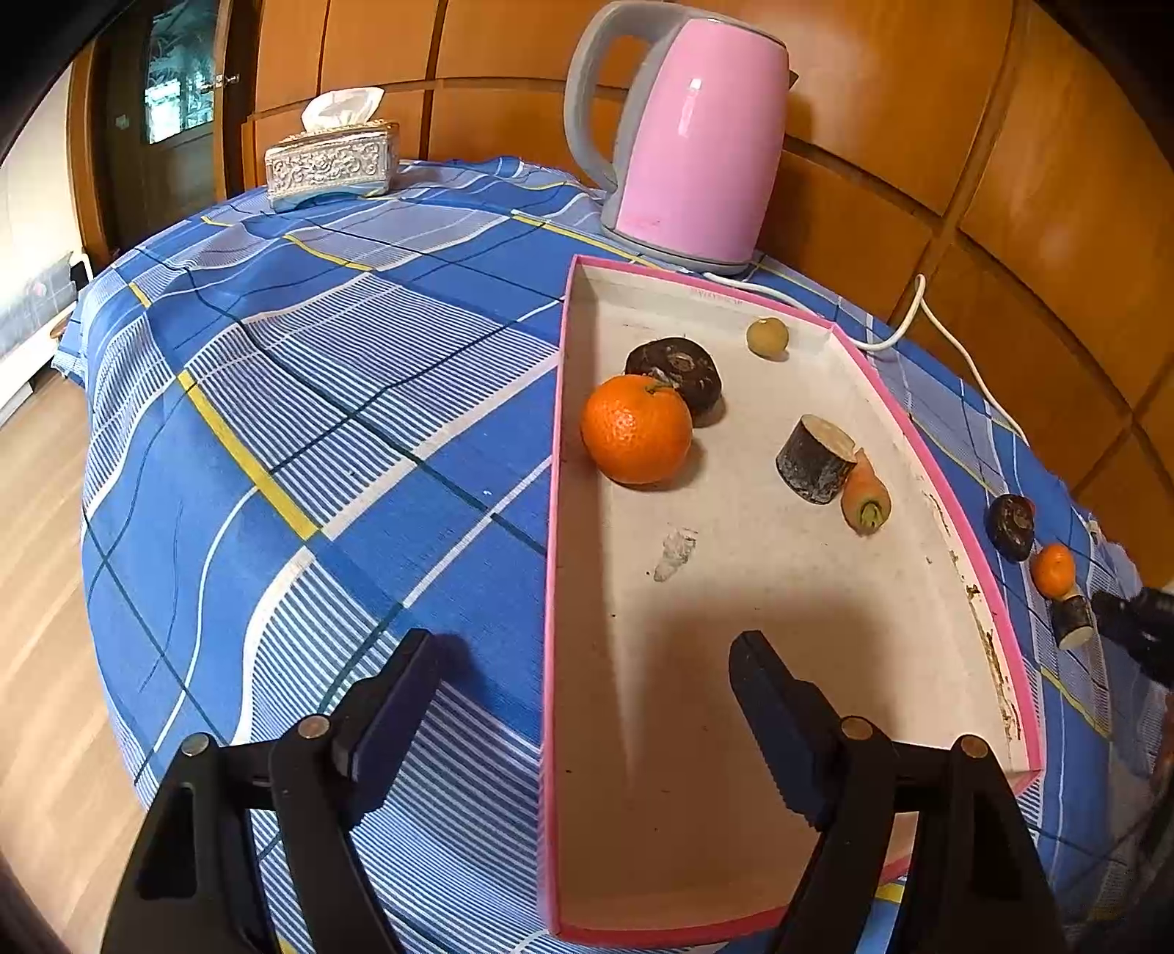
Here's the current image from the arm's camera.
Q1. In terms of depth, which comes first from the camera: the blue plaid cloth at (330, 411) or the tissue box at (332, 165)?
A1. The blue plaid cloth.

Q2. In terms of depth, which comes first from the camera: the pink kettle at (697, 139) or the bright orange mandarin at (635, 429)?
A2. The bright orange mandarin.

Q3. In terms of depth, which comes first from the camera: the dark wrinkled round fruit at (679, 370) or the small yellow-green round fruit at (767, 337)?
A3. The dark wrinkled round fruit.

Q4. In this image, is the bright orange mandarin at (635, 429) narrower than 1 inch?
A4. No.

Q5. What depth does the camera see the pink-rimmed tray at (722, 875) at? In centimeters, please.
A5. The pink-rimmed tray at (722, 875) sits about 8.8 centimeters away.

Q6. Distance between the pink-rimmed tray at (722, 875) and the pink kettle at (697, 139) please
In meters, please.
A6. Around 0.418 meters, point to point.

